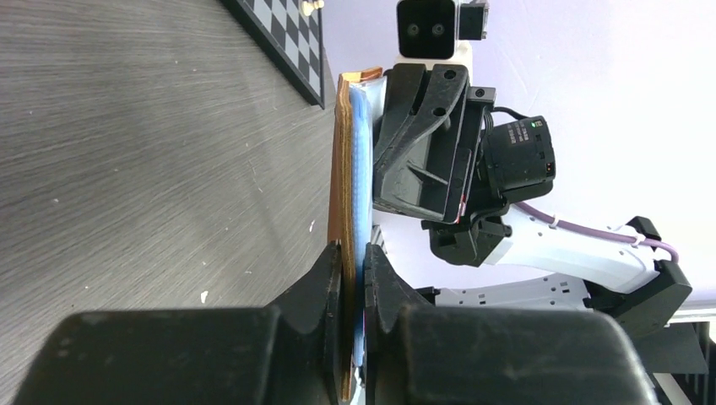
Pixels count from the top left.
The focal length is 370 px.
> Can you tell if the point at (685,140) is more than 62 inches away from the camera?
nope
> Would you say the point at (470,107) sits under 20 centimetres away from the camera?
nope
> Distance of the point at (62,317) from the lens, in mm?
Estimated at 198 millimetres.
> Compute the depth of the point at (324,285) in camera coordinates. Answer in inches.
Depth: 3.7 inches.
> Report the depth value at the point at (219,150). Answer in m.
Maybe 0.351 metres.
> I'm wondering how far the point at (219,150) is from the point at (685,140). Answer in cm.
roughly 78.5 centimetres
